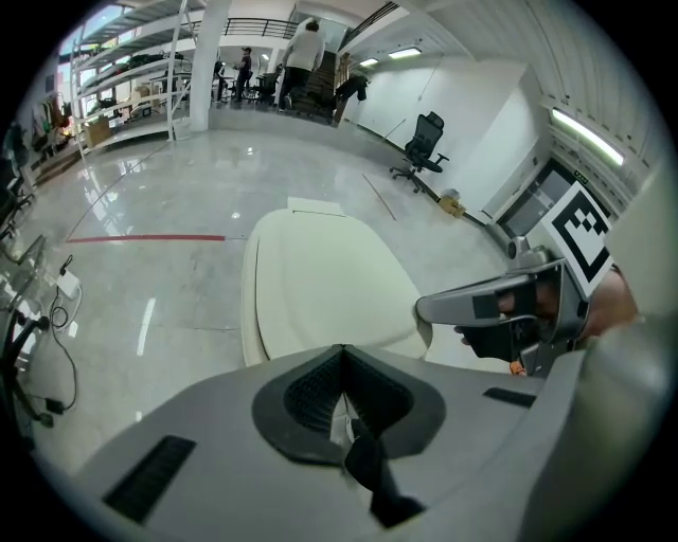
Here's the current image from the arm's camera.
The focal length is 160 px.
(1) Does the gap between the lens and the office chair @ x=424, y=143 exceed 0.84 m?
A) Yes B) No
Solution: A)
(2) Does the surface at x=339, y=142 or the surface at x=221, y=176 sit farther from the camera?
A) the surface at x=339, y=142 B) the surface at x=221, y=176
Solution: A)
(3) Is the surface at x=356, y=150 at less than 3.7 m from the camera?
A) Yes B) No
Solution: A)
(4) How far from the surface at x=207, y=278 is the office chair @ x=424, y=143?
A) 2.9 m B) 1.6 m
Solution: A)
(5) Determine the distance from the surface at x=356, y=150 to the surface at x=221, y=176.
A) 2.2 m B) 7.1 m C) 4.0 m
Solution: A)
